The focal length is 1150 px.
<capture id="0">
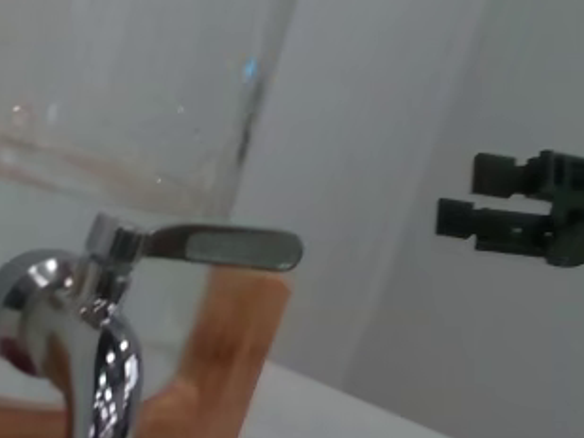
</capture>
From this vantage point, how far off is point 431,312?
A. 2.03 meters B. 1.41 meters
B.
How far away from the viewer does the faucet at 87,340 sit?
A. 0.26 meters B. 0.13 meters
A.
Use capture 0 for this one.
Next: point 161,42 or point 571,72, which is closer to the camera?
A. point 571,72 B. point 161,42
B.
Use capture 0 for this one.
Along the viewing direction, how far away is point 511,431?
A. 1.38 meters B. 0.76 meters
A.
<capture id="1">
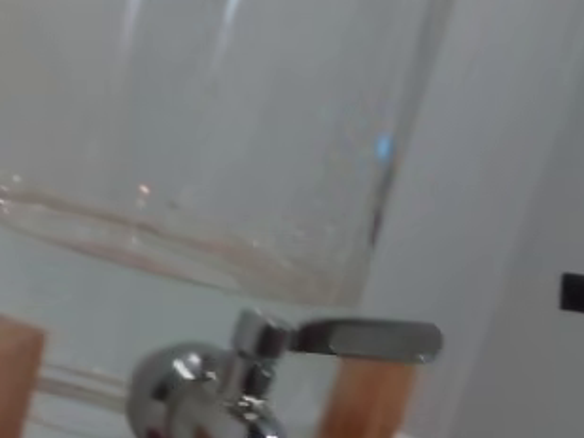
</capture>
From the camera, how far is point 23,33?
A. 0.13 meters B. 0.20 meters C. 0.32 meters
C.
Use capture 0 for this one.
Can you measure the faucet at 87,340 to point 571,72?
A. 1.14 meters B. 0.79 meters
A.
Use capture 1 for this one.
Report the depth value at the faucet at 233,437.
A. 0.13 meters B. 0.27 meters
B.
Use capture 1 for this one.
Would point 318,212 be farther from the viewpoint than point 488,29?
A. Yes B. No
B.
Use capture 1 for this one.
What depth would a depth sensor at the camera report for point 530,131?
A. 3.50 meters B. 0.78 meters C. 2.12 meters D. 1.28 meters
D.
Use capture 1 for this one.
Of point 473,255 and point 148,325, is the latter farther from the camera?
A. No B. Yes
A.
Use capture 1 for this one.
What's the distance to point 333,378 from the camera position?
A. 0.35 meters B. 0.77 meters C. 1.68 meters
A.
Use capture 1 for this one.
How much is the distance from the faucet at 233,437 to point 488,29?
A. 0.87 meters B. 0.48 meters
A.
